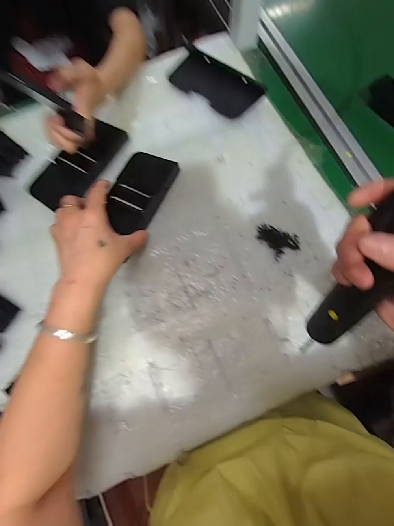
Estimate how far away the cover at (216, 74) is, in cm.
44.6
